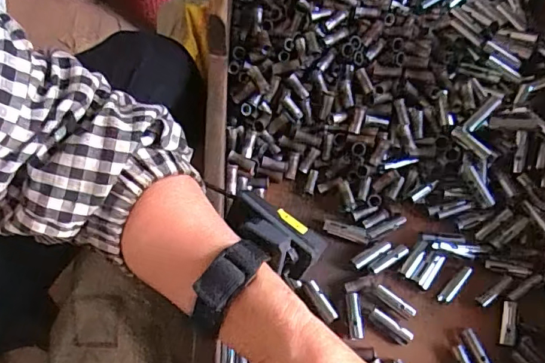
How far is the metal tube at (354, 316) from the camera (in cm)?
39.5
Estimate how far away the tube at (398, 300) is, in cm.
39.8
